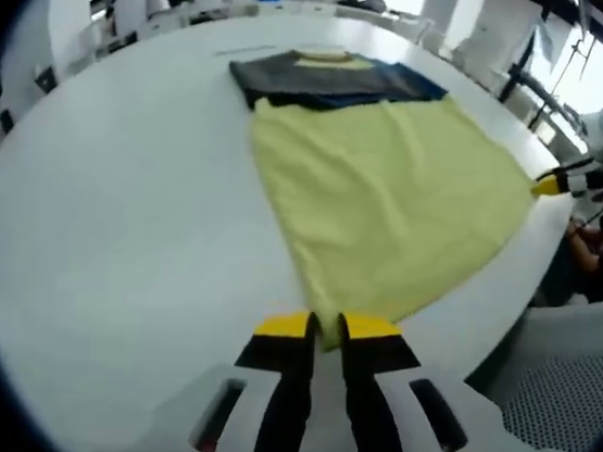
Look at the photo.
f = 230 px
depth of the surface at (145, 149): 0.185 m
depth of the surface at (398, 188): 0.176 m
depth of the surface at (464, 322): 0.120 m
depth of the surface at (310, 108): 0.226 m
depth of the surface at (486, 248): 0.151 m
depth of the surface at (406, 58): 0.437 m
